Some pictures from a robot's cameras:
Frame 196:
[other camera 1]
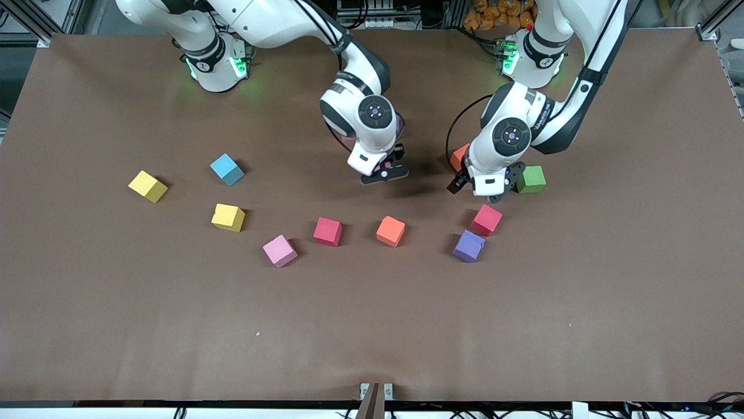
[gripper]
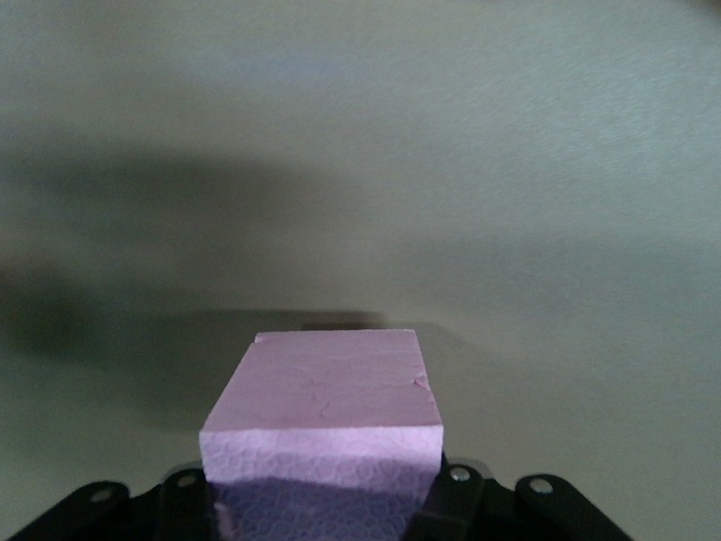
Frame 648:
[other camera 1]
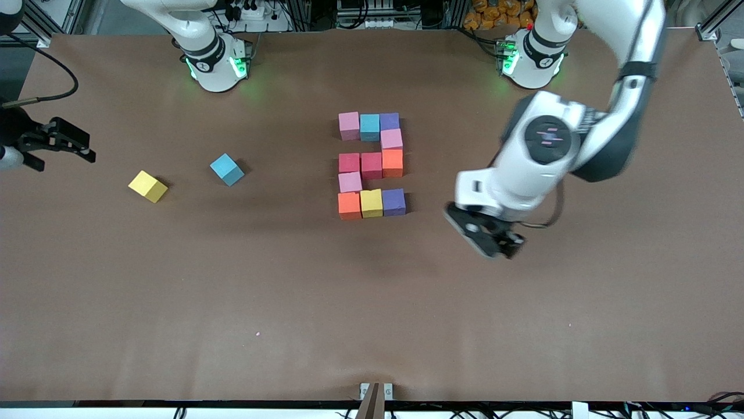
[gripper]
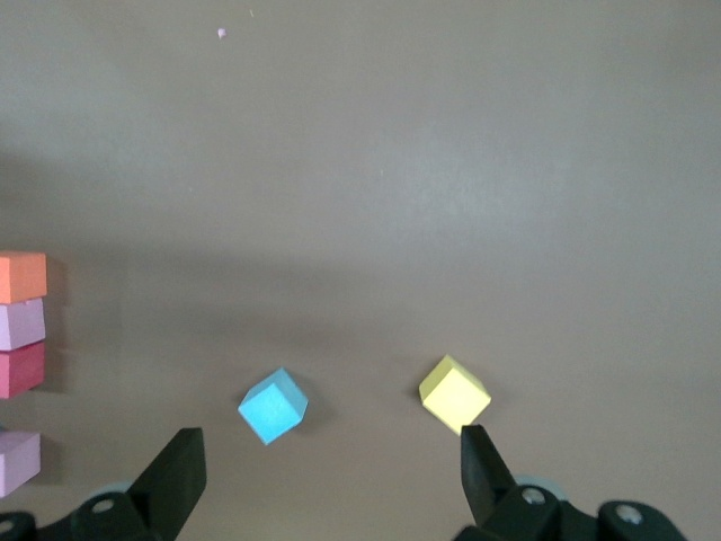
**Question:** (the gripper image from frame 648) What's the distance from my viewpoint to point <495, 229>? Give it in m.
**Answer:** 0.568

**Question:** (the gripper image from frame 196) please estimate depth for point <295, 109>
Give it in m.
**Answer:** 0.173

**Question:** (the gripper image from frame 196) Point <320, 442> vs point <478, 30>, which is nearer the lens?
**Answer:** point <320, 442>

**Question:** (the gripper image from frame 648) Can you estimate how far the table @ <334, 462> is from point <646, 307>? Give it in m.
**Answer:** 0.474

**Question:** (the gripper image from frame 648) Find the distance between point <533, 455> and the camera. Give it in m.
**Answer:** 0.602

